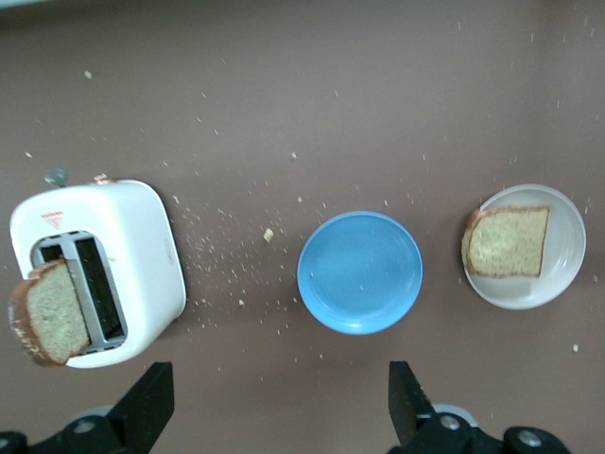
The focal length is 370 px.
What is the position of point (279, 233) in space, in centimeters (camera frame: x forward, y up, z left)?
(58.8, -0.3, 4.2)

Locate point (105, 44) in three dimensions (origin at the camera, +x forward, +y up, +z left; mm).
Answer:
(539, 276, 297)

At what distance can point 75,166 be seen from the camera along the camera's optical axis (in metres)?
0.566

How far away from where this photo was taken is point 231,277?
59.9 cm

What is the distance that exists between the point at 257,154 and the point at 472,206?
1.152 feet

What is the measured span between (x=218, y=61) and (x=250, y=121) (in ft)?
0.327

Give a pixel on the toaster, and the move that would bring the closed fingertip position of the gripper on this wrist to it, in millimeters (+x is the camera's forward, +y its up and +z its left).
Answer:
(132, 246), offset (278, 44, 200)

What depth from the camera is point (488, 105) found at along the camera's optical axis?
0.561 meters

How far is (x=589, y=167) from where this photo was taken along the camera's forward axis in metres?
0.577

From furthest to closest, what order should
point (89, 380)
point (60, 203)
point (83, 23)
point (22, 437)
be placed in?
point (89, 380) → point (83, 23) → point (60, 203) → point (22, 437)

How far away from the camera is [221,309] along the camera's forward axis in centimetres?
60.7

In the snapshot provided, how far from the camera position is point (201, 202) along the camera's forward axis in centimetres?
57.9

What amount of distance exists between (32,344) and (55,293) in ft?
0.193

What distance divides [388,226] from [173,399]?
46.4 centimetres

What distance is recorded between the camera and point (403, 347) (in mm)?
621

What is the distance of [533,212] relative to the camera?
56.1 centimetres

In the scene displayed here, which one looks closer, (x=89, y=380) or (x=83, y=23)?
(x=83, y=23)

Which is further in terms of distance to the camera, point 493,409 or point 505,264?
point 493,409
